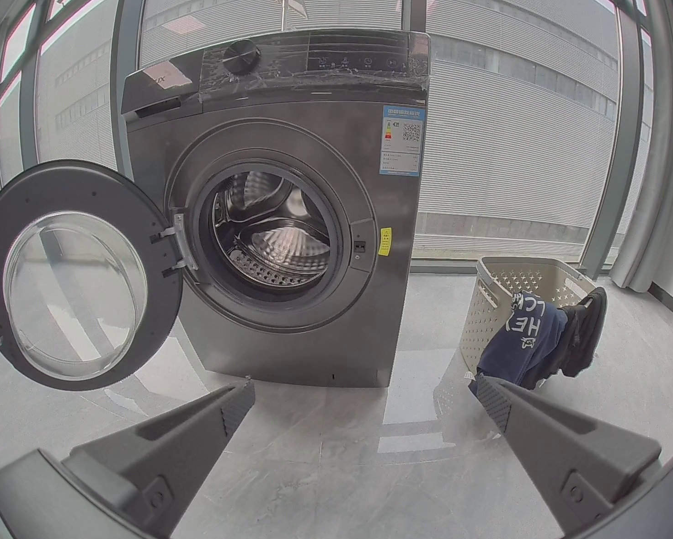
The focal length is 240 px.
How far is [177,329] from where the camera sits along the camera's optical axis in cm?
89.5

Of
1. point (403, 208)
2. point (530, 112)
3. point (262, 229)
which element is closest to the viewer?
point (403, 208)

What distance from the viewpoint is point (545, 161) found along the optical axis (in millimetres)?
961

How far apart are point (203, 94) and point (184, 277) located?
1.290 feet

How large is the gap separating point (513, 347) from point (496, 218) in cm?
99.4

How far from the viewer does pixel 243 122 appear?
1.133 feet

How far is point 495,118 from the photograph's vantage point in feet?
2.957

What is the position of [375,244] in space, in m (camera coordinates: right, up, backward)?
(0.071, 0.047, -0.434)

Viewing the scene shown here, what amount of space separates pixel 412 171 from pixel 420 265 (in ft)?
3.178

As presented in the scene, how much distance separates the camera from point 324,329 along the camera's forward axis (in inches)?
21.57

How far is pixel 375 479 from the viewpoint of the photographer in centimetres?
44.4

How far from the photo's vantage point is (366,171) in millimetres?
368

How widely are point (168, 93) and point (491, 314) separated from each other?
0.880m

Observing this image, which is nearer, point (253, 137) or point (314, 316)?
point (253, 137)

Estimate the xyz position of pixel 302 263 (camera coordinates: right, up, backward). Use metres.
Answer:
(-0.105, 0.019, -0.740)

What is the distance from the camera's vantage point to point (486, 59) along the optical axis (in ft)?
2.492

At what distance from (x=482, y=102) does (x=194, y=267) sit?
4.461ft

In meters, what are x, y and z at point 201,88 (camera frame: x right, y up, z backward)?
(-0.233, 0.298, -0.309)

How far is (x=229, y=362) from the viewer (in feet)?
2.176

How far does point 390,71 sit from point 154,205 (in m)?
0.483

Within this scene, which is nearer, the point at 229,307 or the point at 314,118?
the point at 314,118

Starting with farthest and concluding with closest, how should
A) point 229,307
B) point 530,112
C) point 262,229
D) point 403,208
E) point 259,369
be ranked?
1. point 530,112
2. point 262,229
3. point 259,369
4. point 229,307
5. point 403,208

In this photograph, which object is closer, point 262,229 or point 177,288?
point 177,288
